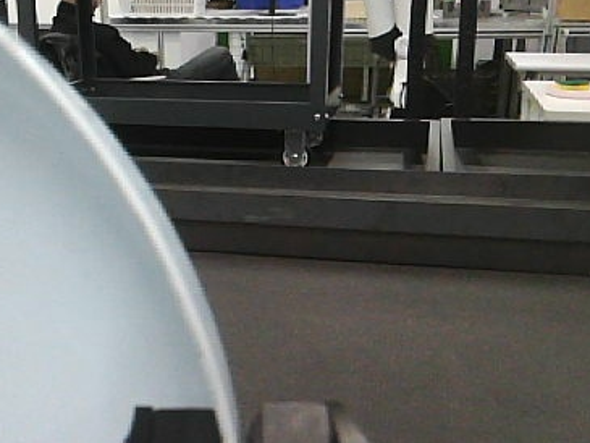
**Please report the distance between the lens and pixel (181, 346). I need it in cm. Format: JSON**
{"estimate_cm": 13}

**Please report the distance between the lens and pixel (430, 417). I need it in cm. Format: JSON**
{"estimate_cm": 65}

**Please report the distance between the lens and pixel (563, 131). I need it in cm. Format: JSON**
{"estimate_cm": 185}

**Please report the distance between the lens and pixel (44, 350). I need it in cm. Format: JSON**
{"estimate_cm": 14}

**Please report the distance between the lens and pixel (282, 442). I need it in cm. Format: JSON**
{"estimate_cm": 10}

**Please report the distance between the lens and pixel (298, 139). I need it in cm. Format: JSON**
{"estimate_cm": 172}

